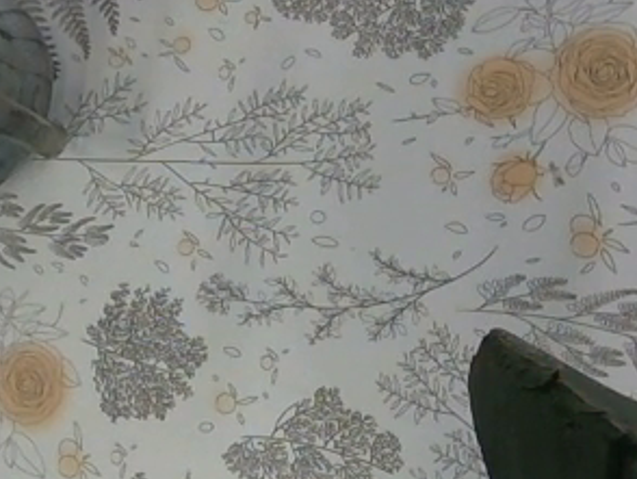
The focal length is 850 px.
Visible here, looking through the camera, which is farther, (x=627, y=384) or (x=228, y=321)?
(x=228, y=321)

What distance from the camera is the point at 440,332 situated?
1.174 feet

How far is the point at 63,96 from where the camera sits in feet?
1.343

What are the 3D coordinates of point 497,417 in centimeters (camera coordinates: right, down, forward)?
(2.8, 2.8, 13.8)

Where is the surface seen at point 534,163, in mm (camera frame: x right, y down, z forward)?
(88, -31, 361)

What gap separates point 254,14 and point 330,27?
0.122 ft

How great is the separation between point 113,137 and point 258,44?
0.082 m

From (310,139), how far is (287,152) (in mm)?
12

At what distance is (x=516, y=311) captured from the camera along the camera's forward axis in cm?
35.3

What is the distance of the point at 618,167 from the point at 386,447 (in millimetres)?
147

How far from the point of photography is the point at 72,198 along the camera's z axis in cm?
40.1

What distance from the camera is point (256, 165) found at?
15.13 inches

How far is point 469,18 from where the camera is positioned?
1.231 ft

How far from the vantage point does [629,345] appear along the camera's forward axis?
1.125 feet

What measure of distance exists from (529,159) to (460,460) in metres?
0.127

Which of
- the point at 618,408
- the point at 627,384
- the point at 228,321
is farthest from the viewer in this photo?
the point at 228,321

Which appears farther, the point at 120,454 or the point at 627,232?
the point at 120,454

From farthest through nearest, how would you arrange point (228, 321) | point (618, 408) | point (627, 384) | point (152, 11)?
point (152, 11) → point (228, 321) → point (627, 384) → point (618, 408)

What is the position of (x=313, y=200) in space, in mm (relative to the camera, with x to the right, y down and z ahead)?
(-3, -17, 377)

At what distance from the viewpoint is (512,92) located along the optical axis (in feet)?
1.203

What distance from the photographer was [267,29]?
39.3 centimetres

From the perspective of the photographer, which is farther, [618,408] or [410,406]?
[410,406]
